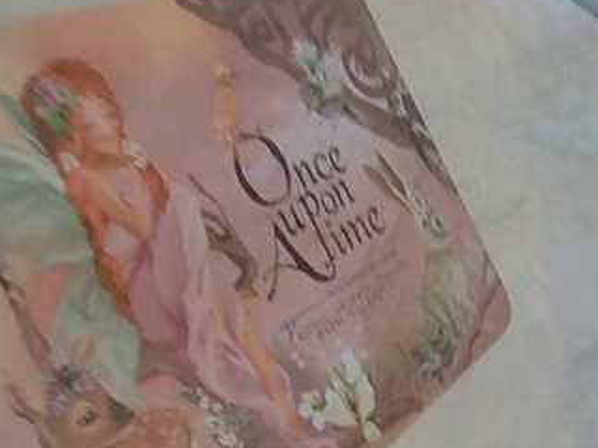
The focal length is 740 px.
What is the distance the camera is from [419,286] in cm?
30.2

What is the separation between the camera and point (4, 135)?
196 mm

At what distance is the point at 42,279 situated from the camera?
0.190 metres

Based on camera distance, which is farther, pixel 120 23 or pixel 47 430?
pixel 120 23

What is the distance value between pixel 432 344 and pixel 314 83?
114 millimetres

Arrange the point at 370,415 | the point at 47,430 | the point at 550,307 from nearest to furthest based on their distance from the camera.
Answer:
1. the point at 47,430
2. the point at 370,415
3. the point at 550,307

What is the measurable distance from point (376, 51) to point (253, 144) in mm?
100

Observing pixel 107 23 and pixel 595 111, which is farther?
pixel 595 111

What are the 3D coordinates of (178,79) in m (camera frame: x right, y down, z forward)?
(-0.041, -0.048, 0.247)

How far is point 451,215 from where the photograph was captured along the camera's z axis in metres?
0.333

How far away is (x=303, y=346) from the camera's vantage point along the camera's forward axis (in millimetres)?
250

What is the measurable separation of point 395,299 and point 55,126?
0.146 m

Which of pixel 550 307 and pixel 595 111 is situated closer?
pixel 550 307

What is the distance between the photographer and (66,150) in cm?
20.8

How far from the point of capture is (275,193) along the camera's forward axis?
26.4cm

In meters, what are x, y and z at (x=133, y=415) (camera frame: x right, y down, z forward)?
(-0.046, 0.053, 0.196)

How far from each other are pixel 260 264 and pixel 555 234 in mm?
397

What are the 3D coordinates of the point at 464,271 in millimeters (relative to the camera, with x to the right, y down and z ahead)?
(71, 21, 327)

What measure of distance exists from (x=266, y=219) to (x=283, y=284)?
23mm

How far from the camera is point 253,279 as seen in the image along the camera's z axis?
243 millimetres

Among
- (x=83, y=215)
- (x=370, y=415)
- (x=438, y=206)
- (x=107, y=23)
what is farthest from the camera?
(x=438, y=206)

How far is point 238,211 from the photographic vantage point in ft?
0.814
